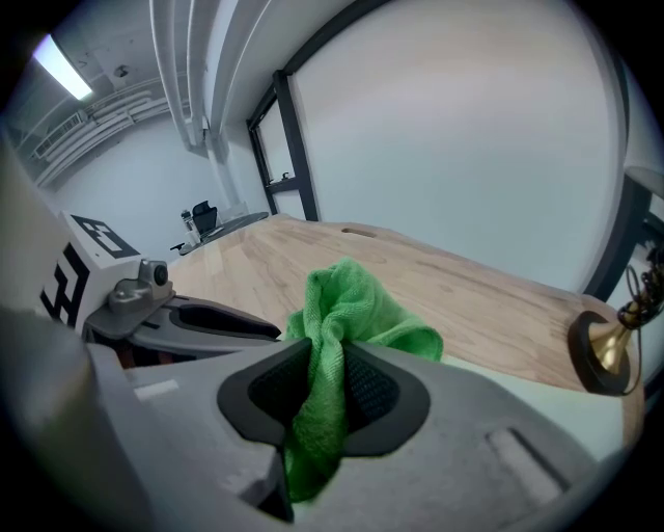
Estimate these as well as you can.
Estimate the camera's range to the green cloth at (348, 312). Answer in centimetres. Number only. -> 8.7
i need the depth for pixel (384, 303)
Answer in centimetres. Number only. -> 9.6
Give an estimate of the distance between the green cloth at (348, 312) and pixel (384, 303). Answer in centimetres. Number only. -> 2.6
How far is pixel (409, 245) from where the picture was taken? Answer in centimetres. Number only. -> 32.3
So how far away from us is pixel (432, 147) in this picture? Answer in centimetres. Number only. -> 44.9
